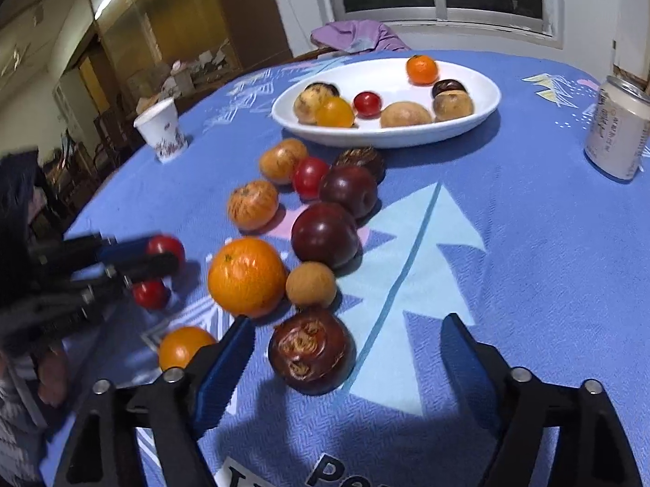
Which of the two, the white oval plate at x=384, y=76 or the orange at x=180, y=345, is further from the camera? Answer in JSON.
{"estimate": "white oval plate"}
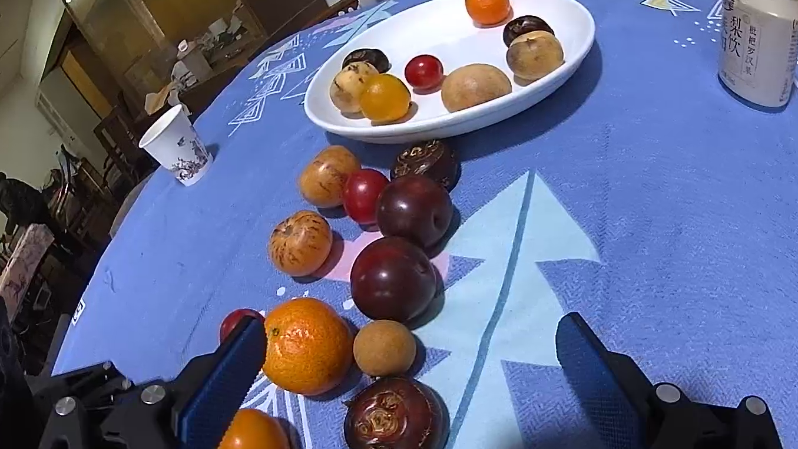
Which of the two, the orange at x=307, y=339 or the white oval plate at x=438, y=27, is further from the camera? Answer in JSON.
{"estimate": "white oval plate"}
